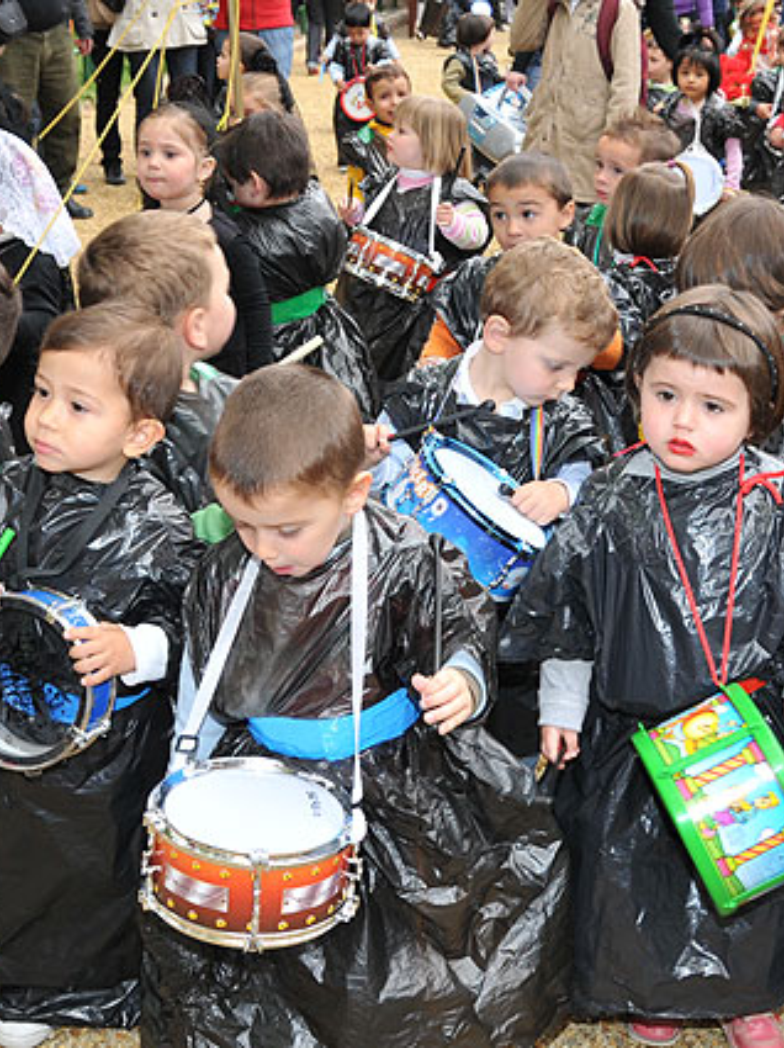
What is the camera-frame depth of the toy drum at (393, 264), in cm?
521.9
